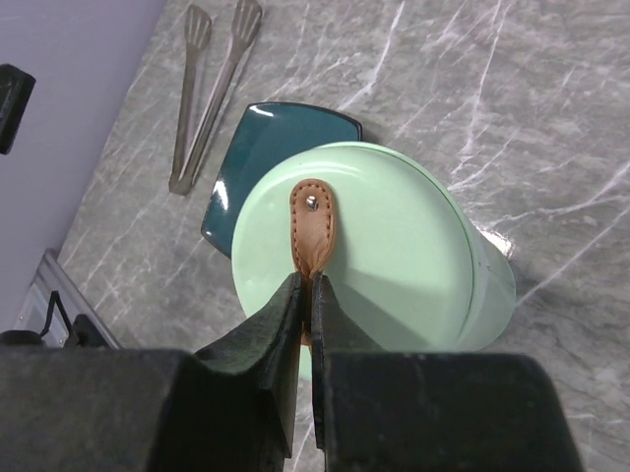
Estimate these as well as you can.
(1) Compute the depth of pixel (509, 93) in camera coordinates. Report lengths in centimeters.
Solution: About 32.4 cm
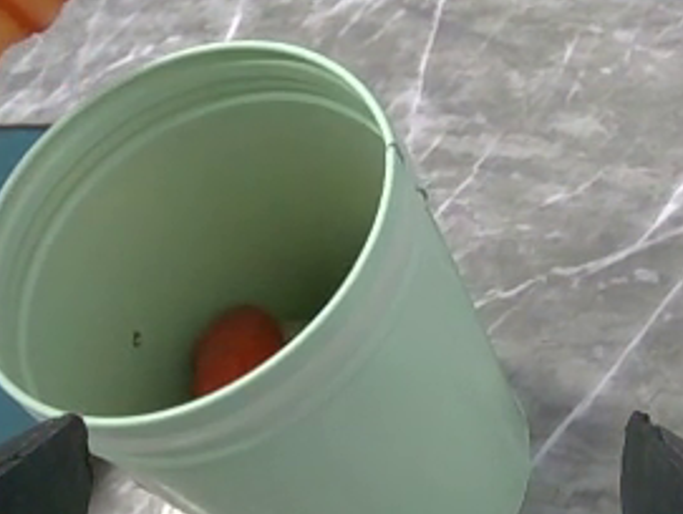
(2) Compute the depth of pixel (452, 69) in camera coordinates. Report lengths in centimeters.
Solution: About 43.6 cm
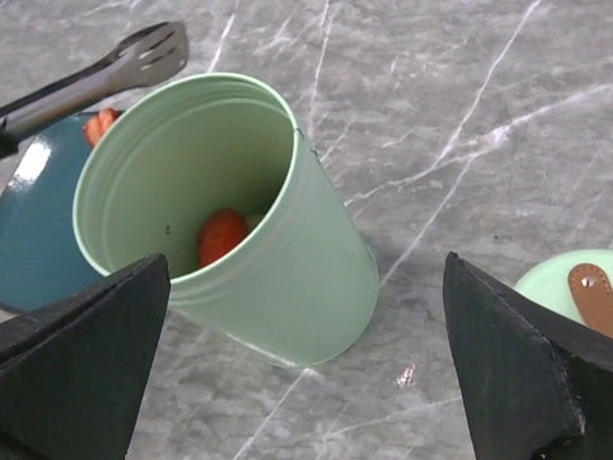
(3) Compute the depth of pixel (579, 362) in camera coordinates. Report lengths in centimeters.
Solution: About 7.2 cm
